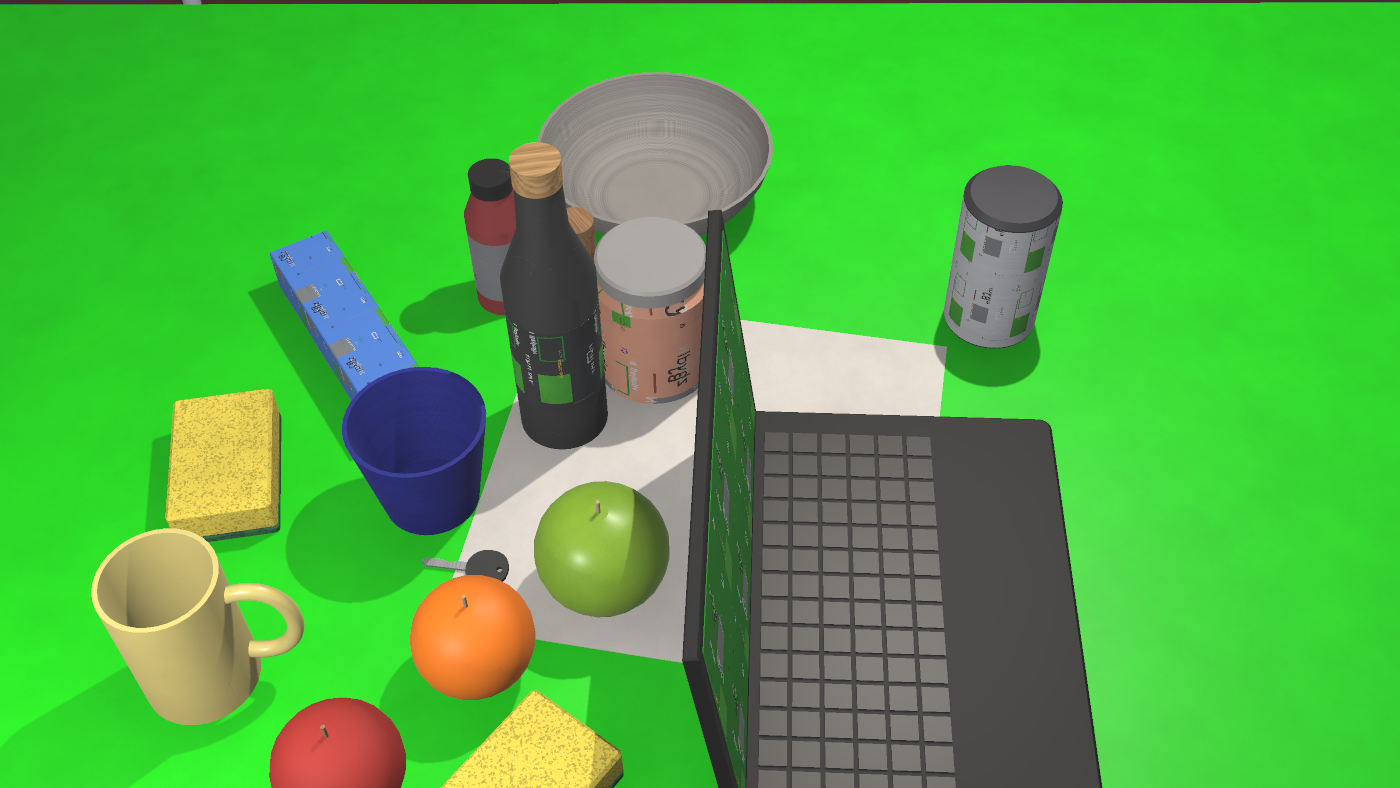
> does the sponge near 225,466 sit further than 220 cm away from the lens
No
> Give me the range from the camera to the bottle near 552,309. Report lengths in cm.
91.2
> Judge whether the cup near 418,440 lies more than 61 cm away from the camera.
Yes
